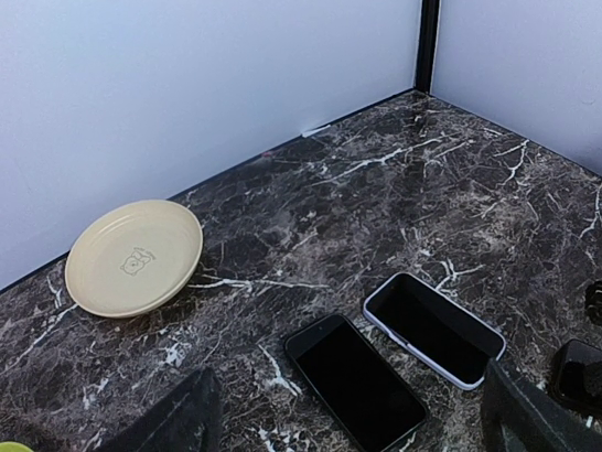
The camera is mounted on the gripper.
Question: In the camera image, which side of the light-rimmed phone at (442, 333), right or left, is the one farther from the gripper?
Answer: right

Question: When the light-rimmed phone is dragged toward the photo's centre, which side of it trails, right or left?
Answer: right

